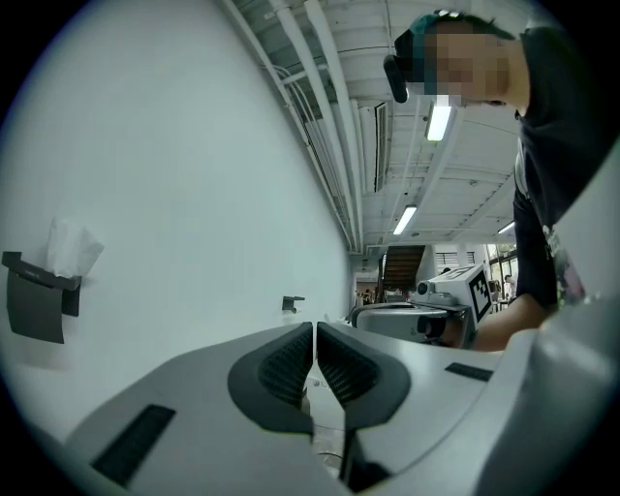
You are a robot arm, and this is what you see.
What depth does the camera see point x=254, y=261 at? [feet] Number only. 2.4
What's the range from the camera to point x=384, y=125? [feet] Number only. 3.8
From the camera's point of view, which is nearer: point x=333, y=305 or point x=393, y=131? point x=393, y=131
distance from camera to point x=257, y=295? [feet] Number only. 2.4
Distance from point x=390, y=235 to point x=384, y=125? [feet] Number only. 10.4
